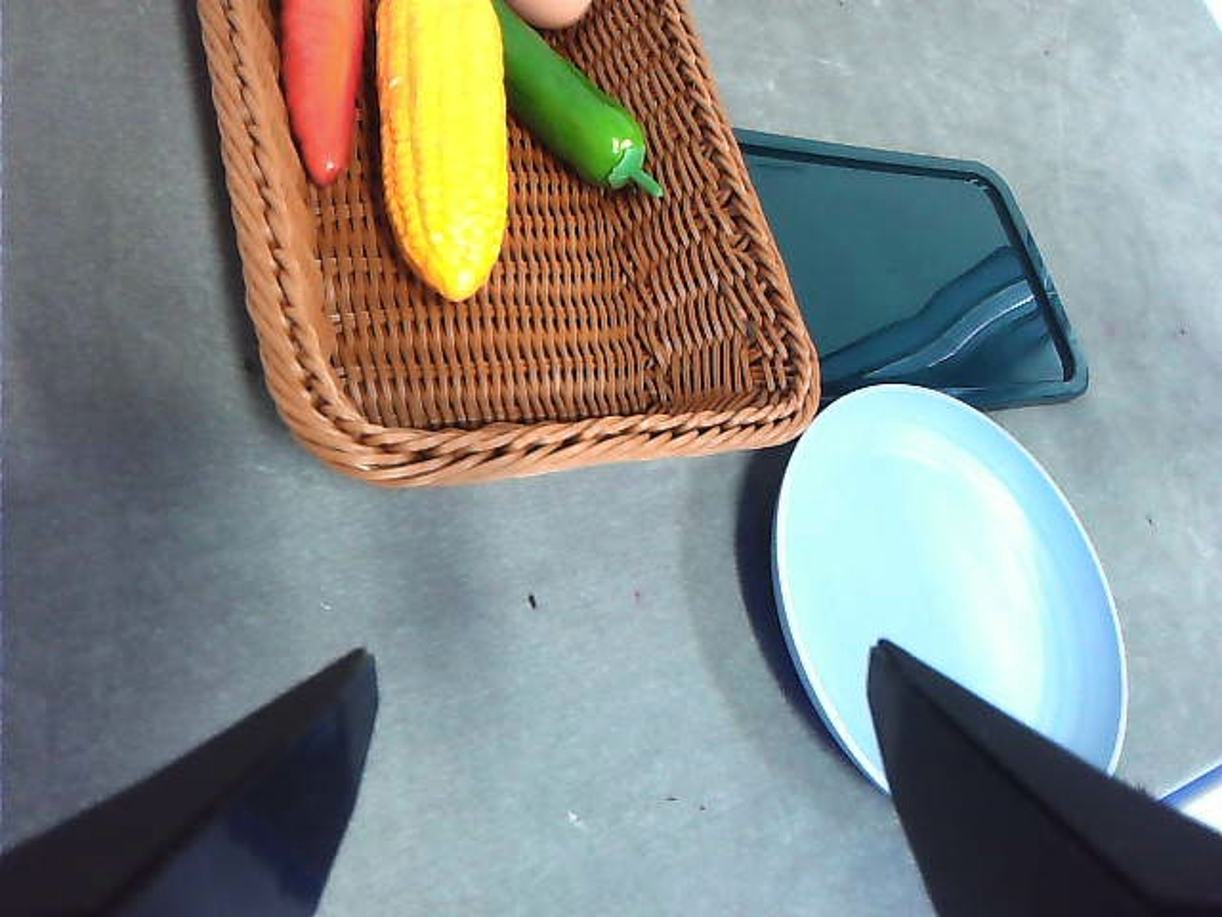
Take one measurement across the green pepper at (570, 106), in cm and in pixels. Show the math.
Real size ≈ 3.1 cm
Edge pixels: (541, 140), (591, 83)
Size in the image = √((591 - 541)² + (140 - 83)²) = 76 px
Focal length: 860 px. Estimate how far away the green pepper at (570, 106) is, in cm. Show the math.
Distance from the camera = focal length · real size / size in the image = 860 · 3.1 / 76 = 35.1 cm
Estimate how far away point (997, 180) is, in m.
0.562
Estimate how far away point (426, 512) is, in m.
0.307
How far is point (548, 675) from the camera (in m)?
0.306
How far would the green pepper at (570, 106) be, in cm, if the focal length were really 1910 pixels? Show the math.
Distance from the camera = focal length · real size / size in the image = 1910 · 3.1 / 76 = 77.9 cm
